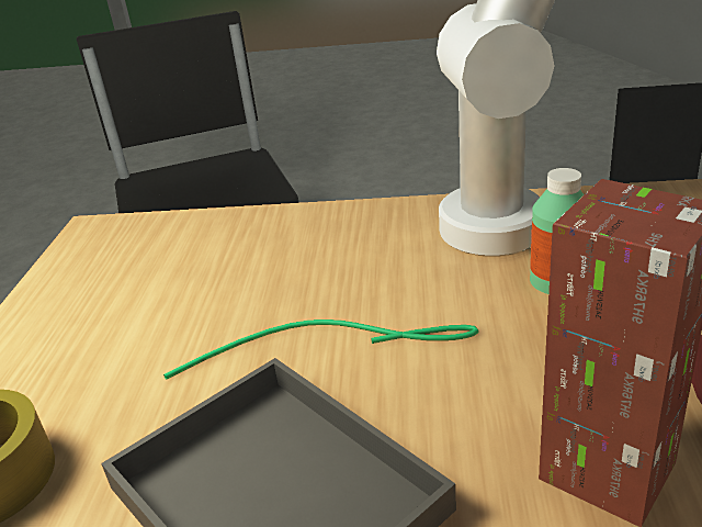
depth of the tray seen at (276, 464):
53.4 cm
straight-line distance the spot at (181, 389) to the box seen at (623, 340):
38.1 cm
depth of the box seen at (623, 340):
39.9 cm
foreground pick, the spot at (603, 432) vs the spot at (18, 511):
the spot at (603, 432)
